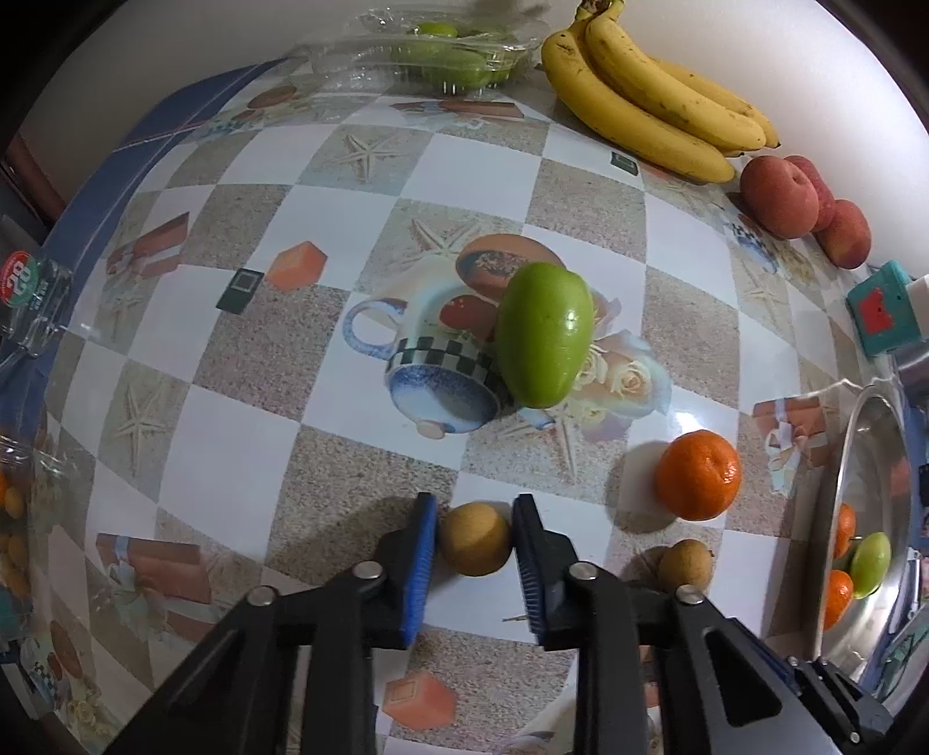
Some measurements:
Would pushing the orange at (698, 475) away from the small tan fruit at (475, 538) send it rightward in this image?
yes
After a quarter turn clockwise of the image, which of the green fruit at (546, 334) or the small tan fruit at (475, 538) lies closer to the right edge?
the green fruit
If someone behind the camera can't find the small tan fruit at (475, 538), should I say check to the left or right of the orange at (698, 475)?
left
